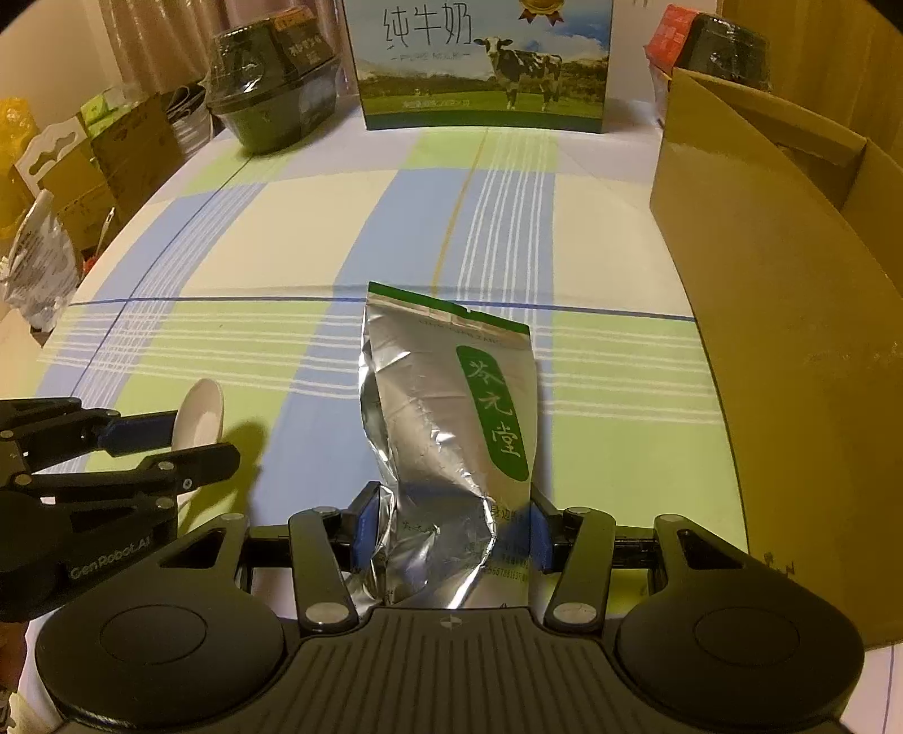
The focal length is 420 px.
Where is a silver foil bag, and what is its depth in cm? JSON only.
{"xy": [446, 380], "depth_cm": 13.3}
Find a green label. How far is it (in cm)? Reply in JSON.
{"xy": [487, 385], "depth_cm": 13.7}
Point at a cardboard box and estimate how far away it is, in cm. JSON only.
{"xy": [776, 210], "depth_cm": 12.8}
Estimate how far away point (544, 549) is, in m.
0.098
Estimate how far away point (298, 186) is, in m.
0.363
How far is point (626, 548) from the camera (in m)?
0.084
